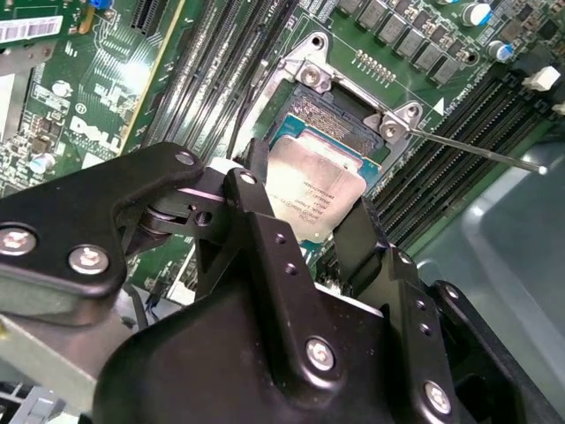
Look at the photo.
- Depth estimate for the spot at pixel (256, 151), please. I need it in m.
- 0.137 metres
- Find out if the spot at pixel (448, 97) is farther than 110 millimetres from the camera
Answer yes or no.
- yes
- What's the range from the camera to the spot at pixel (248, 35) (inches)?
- 6.0 inches
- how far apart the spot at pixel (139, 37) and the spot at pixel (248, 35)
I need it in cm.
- 5.0 centimetres
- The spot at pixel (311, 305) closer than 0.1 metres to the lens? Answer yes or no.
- yes
